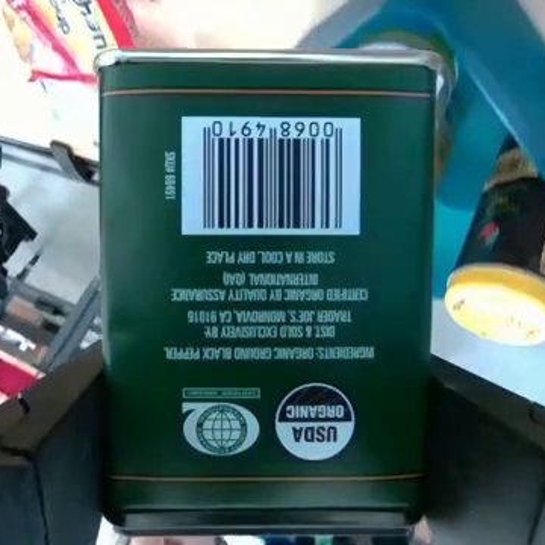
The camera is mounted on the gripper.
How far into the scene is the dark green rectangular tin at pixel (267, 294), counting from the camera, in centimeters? Somewhere near 8.0 cm.
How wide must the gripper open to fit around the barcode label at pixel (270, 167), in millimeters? Best guess: 18 mm.
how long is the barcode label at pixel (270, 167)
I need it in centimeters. I'd put the barcode label at pixel (270, 167) at 2.8 cm.
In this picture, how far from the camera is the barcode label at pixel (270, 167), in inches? 3.1 in from the camera.
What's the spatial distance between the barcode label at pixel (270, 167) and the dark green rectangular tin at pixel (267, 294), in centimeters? roughly 2.0 cm
